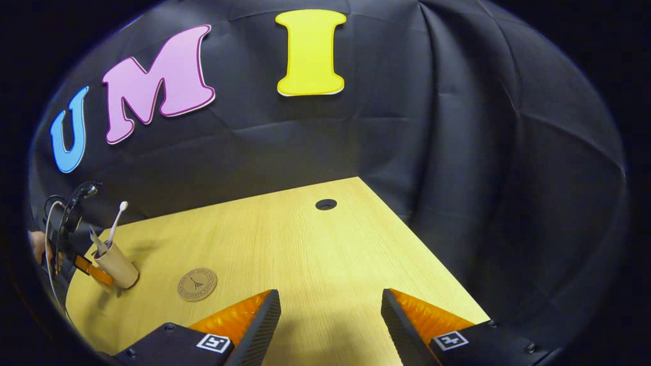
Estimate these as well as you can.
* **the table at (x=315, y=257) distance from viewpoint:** 33.7 cm
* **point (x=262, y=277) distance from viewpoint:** 29.6 cm
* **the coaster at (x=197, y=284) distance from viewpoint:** 28.4 cm
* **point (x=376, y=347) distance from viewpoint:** 16.2 cm
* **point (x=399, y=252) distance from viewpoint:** 32.5 cm
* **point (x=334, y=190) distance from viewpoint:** 58.2 cm
